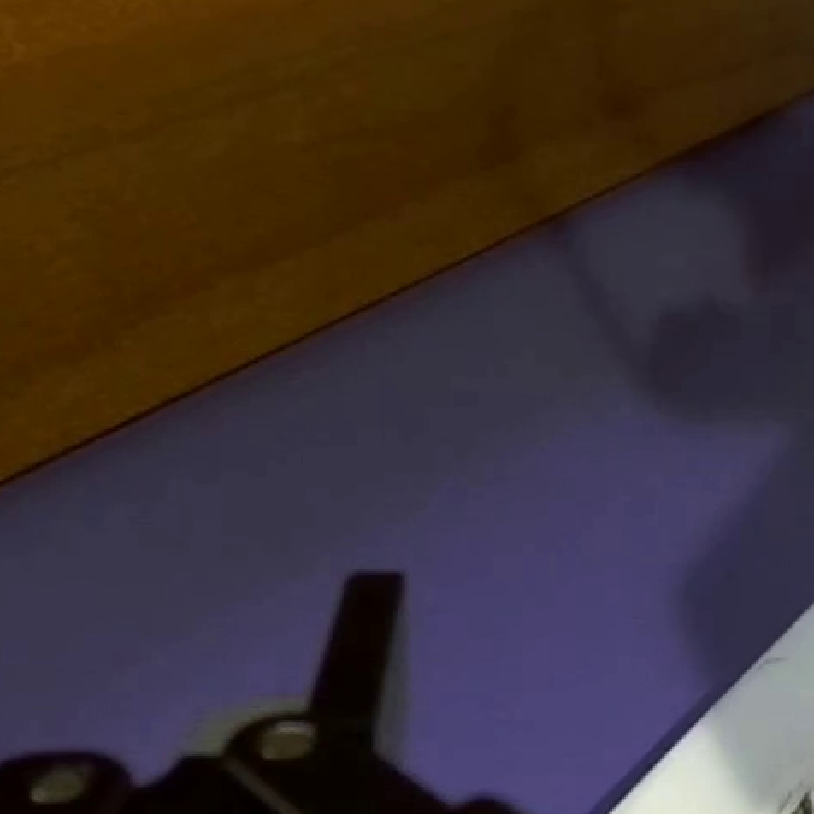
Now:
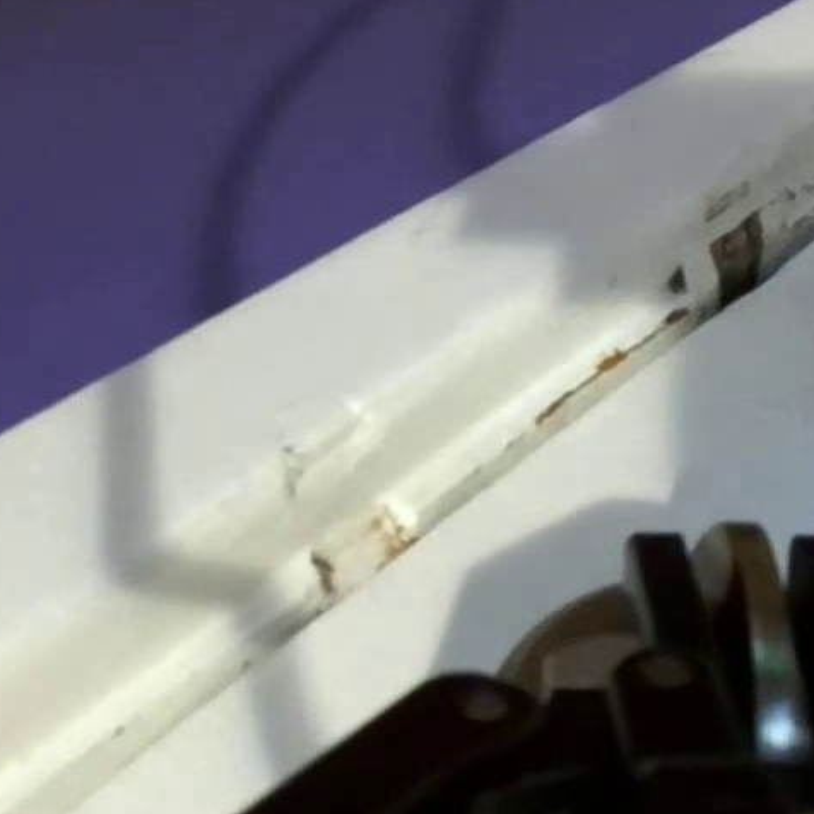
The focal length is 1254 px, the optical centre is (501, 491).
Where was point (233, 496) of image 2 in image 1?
out of view
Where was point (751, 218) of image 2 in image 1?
[804, 798]
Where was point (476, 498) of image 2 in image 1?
out of view
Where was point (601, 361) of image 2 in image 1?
out of view
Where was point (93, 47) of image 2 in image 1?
hidden
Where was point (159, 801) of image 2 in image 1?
out of view
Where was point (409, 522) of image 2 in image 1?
out of view
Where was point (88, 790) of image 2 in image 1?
out of view
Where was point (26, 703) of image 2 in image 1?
out of view
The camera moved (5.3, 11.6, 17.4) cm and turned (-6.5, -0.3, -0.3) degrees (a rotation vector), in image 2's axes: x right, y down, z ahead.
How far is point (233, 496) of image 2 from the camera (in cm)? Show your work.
In image 1: out of view, so can't triangulate
Estimated depth ≈ 18.3 cm
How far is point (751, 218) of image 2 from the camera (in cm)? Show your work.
In image 1: (804, 798)
Lens distortion: small
With the camera's turn undone = (804, 798) rotated by (6.5, 0.3, 0.3) degrees = (803, 653)
Disparity in y = 653 - 218 = 435 px
Pixels from centre = 653 - 491 = 162 px
Depth = (focal length × move down - pixels from centre × move ahead) / disparity = (1254 × 11.6 - 162 × 17.4) / 435 = (14546.4 - 2818.8) / 435 = 11727.6 / 435 = 27.0 cm
